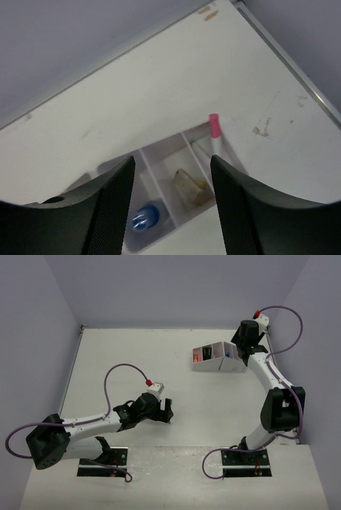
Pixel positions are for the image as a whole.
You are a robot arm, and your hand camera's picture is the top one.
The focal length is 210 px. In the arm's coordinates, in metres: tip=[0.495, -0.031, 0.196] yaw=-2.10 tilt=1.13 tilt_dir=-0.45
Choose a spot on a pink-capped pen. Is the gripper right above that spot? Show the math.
Pink-capped pen: pixel (214, 130)
Where the gripper would land: (194, 171)
Error right in the image ≈ 0.032 m
Error up in the image ≈ 0.046 m
Image right, in the arm's axes = (cos(yaw), sin(yaw)) = (cos(-2.10), sin(-2.10)) = (-0.505, -0.863)
Image up, in the arm's axes = (-sin(yaw), cos(yaw)) = (0.863, -0.505)
Move = error right × image right + error up × image up = 0.032 × (-0.505, -0.863) + 0.046 × (0.863, -0.505) = (0.024, -0.051) m
Target = tip + move = (0.495, -0.031) + (0.024, -0.051) = (0.519, -0.082) m
Length of the move = √(0.024² + (-0.051)²) = 0.056 m
Lined up (within 0.02 m)? 0.056 ≥ 0.02, so no
